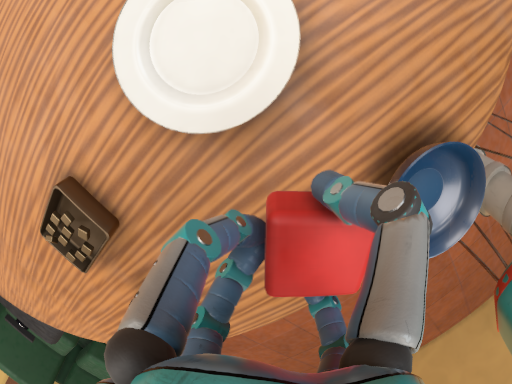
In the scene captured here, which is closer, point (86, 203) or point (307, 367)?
point (86, 203)

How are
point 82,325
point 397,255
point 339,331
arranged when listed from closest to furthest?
point 397,255 → point 339,331 → point 82,325

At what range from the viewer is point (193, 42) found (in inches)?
7.85

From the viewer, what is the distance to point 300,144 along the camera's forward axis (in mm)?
268

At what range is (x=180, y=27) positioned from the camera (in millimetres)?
192

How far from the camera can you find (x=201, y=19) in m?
0.189

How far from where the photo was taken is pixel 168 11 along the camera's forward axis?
18.4cm

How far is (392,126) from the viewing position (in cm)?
25.2

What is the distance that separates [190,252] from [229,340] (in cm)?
209.8

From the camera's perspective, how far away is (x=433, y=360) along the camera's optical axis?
173.9 cm

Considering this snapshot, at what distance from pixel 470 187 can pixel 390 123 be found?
155 millimetres

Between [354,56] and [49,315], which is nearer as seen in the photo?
[354,56]

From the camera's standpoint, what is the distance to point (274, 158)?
0.905 feet

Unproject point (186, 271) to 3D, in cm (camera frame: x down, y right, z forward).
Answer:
(2.0, -1.8, 6.0)

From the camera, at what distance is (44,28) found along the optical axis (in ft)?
0.638

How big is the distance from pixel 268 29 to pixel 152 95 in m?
0.124

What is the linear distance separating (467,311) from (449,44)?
9.477 ft

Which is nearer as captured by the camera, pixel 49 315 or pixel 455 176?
pixel 455 176

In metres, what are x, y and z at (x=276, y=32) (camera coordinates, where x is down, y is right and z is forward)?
(-0.139, 0.018, 0.186)

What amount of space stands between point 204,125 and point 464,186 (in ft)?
1.125

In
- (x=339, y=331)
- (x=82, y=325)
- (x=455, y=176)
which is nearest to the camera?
(x=339, y=331)

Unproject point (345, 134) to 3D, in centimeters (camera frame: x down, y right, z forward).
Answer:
(-6.4, 10.0, 26.0)

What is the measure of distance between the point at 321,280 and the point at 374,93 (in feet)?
0.727
